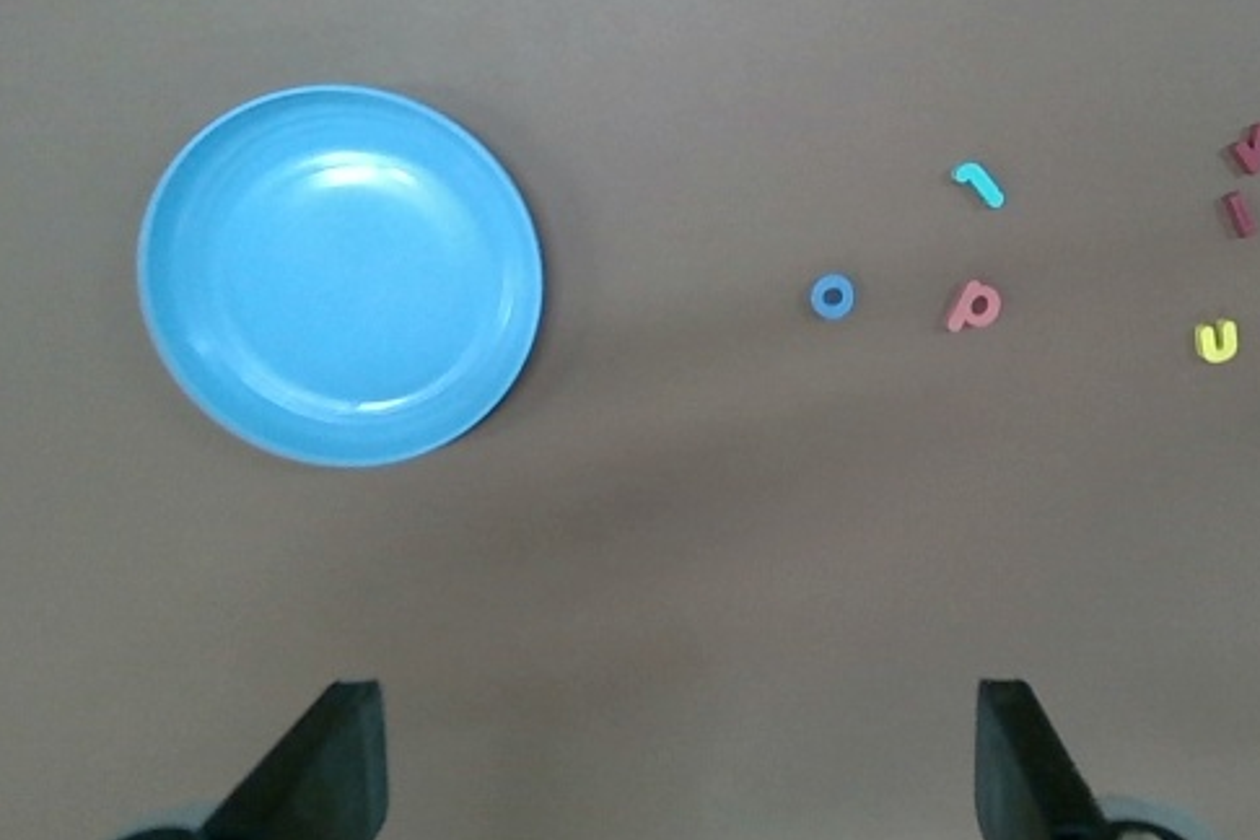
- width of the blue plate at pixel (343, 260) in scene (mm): 197
